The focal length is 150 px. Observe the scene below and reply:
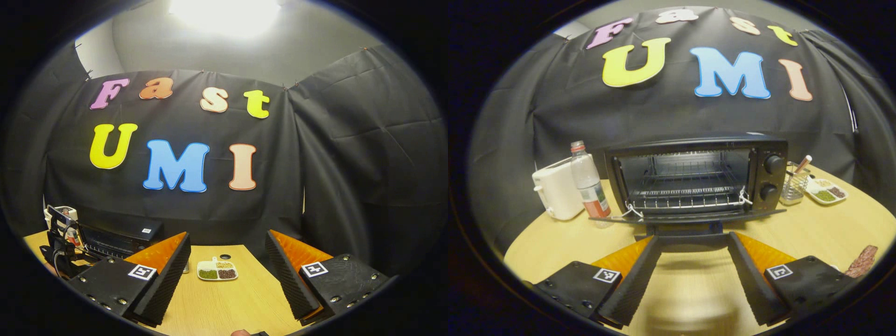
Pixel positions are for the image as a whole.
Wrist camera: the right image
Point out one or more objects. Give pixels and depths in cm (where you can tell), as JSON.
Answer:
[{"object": "door handle", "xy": [689, 238], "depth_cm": 13.9}, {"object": "toaster", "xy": [555, 193]}, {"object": "bottle", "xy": [589, 186], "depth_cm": 28.8}, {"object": "wire holder", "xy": [793, 184]}, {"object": "divided dish", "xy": [826, 191]}, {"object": "bench", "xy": [824, 228]}]

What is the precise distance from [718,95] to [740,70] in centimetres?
19.8

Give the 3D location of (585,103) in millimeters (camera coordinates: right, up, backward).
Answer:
(-416, 342, -553)

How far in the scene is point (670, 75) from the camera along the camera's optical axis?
20.14 inches

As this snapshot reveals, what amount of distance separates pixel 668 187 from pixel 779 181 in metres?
0.282

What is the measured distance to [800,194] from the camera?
0.288 metres

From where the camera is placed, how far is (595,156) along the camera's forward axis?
625mm

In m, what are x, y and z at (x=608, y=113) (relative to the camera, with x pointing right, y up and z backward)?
(-0.280, 0.268, -0.568)

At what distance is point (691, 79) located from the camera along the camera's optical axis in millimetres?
511

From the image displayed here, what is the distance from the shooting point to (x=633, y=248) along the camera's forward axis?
0.374 ft

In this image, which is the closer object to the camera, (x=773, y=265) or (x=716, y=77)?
(x=773, y=265)

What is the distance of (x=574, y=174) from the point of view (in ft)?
0.887

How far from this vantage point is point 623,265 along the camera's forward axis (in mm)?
83

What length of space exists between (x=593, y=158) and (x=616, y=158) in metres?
0.446

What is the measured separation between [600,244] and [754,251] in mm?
317

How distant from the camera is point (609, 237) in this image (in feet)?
0.961

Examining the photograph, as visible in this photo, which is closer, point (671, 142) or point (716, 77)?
point (671, 142)

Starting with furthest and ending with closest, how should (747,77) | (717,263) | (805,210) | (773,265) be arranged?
1. (747,77)
2. (805,210)
3. (717,263)
4. (773,265)
